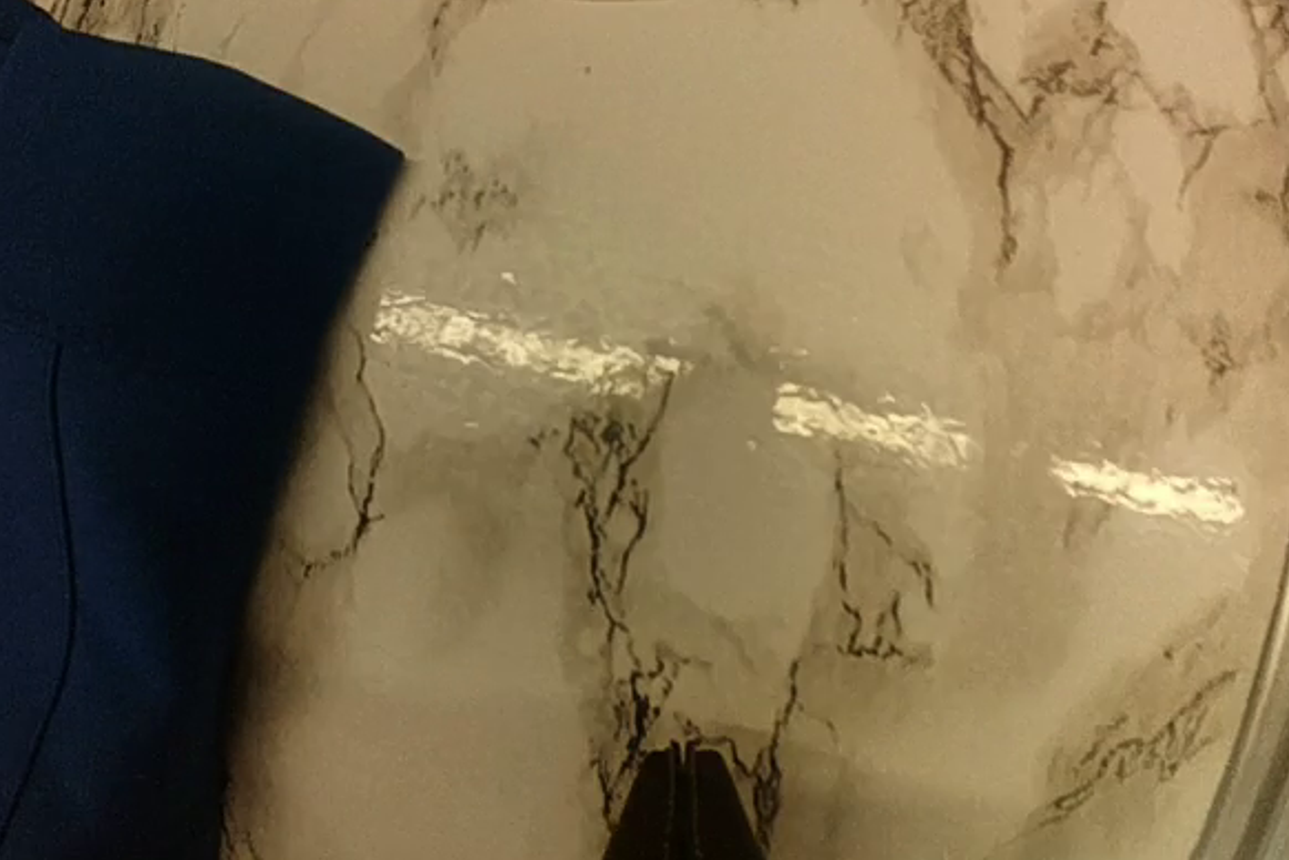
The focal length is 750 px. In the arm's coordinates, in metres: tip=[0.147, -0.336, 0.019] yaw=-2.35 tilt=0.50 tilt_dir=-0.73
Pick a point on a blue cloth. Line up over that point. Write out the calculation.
Blue cloth: at (165, 218)
Where the gripper would land: (687, 758)
Offset right in the picture ≈ -0.072 m
Offset up in the picture ≈ 0.079 m
Picture right, in the arm's axes = (cos(yaw), sin(yaw)) = (cos(-2.35), sin(-2.35)) = (-0.703, -0.711)
Picture up, in the arm's axes = (-sin(yaw), cos(yaw)) = (0.711, -0.703)
Move = offset right * picture right + offset up * picture up = -0.072 * (-0.703, -0.711) + 0.079 * (0.711, -0.703) = (0.107, -0.004) m
Goal = tip + move = (0.147, -0.336) + (0.107, -0.004) = (0.254, -0.340) m
Distance to move = sqrt(0.107^2 + (-0.004)^2) = 0.107 m
Lined up before moving (within 0.02 m)? 0.107 >= 0.02, so no
